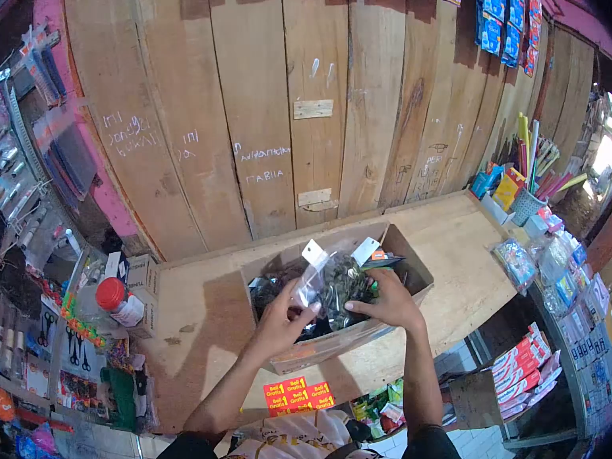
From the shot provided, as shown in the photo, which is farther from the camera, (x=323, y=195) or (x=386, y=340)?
(x=323, y=195)

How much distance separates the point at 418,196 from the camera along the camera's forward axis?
3.535ft

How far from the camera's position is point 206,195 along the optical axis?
762 mm

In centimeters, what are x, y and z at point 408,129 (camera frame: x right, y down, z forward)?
(38.3, -36.8, 79.0)

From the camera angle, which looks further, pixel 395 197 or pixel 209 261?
pixel 395 197

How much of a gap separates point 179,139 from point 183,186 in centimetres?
16.2

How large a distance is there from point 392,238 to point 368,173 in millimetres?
367

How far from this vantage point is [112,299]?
465 mm

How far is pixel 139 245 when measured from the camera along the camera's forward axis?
72.6 cm

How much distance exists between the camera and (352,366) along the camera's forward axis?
605 millimetres

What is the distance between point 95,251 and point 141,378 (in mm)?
522

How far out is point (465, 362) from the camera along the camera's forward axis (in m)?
1.206

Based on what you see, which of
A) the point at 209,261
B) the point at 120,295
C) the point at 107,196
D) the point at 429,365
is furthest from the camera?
the point at 209,261

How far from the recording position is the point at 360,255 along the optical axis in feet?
1.791

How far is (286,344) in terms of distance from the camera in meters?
0.335

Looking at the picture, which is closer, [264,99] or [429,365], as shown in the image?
[429,365]

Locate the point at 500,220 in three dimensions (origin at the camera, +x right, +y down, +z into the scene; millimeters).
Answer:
(1015, -48, 968)

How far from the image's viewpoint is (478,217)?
990 millimetres

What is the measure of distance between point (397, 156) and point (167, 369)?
108.6 centimetres

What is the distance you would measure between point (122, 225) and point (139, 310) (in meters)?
0.298

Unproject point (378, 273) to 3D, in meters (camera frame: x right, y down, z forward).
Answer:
(0.133, 0.080, 0.425)

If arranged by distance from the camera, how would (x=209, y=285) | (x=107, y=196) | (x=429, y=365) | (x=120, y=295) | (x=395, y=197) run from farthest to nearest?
1. (x=395, y=197)
2. (x=209, y=285)
3. (x=107, y=196)
4. (x=120, y=295)
5. (x=429, y=365)

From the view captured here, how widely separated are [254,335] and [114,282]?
42.5 cm
